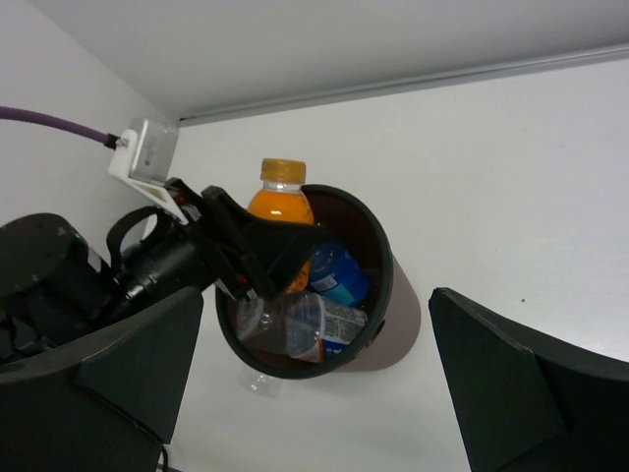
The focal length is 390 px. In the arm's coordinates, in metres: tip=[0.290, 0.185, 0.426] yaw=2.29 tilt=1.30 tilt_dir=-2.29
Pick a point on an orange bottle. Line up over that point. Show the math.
Orange bottle: pixel (280, 201)
Going straight down, the gripper lands at: (453, 377)
Gap right in the image: about -0.090 m
Gap up in the image: about 0.128 m
Image right, in the arm's axes = (cos(yaw), sin(yaw)) = (cos(2.29), sin(2.29)) = (-0.659, 0.752)
Image up, in the arm's axes = (-sin(yaw), cos(yaw)) = (-0.752, -0.659)
Move = gap right * image right + gap up * image up = -0.090 * (-0.659, 0.752) + 0.128 * (-0.752, -0.659) = (-0.037, -0.152) m
Target = tip + move = (0.290, 0.185) + (-0.037, -0.152) = (0.253, 0.033) m
Length of the move = sqrt((-0.037)^2 + (-0.152)^2) = 0.156 m
Already lined up (within 0.02 m)? 0.156 >= 0.02, so no
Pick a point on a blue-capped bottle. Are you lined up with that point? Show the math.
Blue-capped bottle: pixel (337, 277)
Going straight down, the gripper lands at: (453, 377)
Gap right in the image: about -0.095 m
Gap up in the image: about 0.101 m
Image right, in the arm's axes = (cos(yaw), sin(yaw)) = (cos(2.29), sin(2.29)) = (-0.659, 0.752)
Image up, in the arm's axes = (-sin(yaw), cos(yaw)) = (-0.752, -0.659)
Move = gap right * image right + gap up * image up = -0.095 * (-0.659, 0.752) + 0.101 * (-0.752, -0.659) = (-0.013, -0.138) m
Target = tip + move = (0.290, 0.185) + (-0.013, -0.138) = (0.277, 0.047) m
Length of the move = sqrt((-0.013)^2 + (-0.138)^2) = 0.139 m
Lined up (within 0.02 m)? 0.139 >= 0.02, so no
